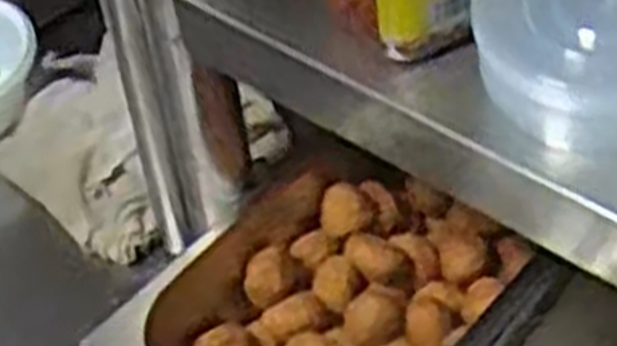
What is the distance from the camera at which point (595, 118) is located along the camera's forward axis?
513 millimetres

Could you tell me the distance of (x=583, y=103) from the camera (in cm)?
51.2

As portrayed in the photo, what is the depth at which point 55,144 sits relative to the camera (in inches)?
37.17

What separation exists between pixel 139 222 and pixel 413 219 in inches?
7.89

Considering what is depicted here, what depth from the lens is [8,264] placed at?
87.5 centimetres

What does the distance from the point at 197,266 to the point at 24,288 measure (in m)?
0.22

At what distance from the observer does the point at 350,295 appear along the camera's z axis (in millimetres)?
733

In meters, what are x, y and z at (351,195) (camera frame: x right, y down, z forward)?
(0.026, 0.013, 0.761)

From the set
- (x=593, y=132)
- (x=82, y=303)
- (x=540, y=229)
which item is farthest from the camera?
(x=82, y=303)

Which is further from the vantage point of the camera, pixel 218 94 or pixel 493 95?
pixel 218 94

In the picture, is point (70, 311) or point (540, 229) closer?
point (540, 229)

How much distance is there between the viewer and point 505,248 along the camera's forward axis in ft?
2.45

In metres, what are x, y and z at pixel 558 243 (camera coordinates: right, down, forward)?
(0.128, 0.037, 0.650)

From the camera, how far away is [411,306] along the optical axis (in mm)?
707

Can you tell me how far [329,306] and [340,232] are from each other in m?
0.05

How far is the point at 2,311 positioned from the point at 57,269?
0.04 m

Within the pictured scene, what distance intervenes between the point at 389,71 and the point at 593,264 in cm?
16.6

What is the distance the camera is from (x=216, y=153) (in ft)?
2.36

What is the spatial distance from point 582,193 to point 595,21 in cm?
7.3

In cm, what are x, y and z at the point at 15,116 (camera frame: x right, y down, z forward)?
(-20.8, -4.1, 93.9)

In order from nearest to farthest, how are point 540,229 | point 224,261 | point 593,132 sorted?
1. point 593,132
2. point 540,229
3. point 224,261

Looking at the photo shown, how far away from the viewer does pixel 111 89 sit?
90.2cm

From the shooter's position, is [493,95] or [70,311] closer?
[493,95]
